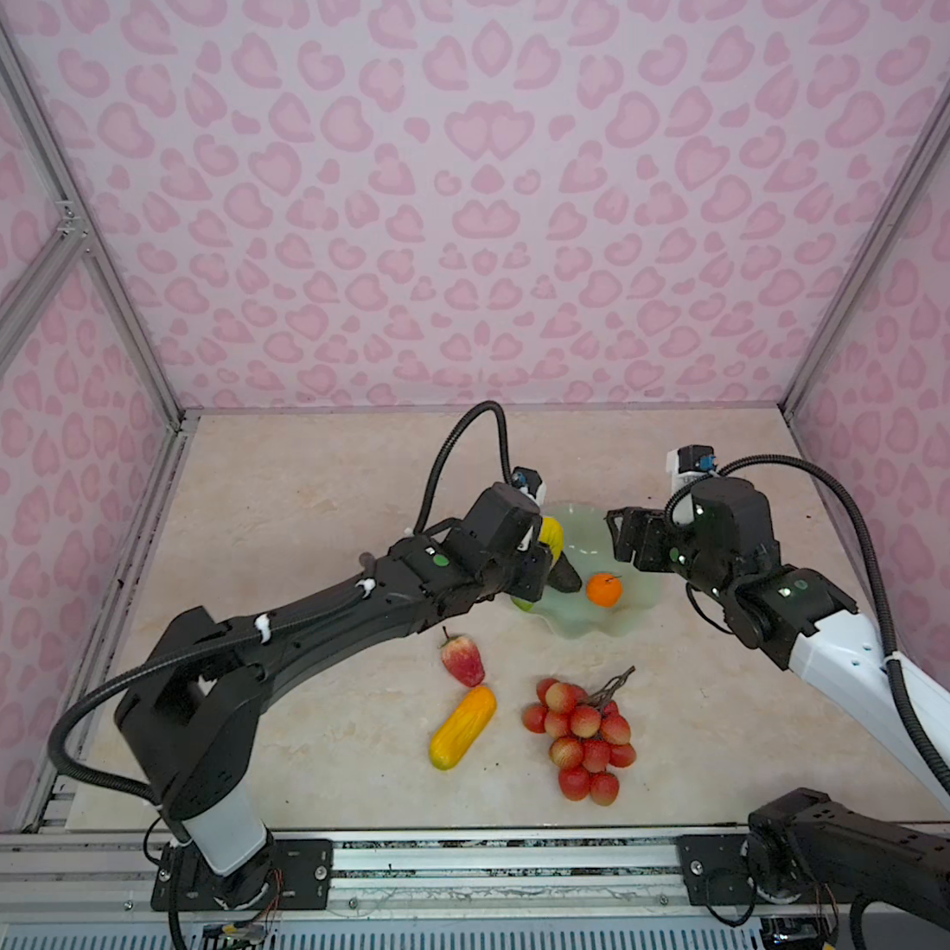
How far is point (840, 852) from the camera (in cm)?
57.9
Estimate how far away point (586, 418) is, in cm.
122.7
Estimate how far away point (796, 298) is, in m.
1.09
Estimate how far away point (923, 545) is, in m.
0.95
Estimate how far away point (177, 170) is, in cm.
92.0
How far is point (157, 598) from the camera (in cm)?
100.0
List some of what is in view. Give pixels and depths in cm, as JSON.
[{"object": "red fake lychee bunch", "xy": [590, 738], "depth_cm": 79.5}]
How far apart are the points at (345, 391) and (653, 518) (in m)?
0.71
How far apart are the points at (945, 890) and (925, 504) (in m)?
0.63
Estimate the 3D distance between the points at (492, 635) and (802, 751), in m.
0.43
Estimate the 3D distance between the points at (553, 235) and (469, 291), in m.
0.17
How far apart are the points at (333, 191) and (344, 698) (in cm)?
72.5
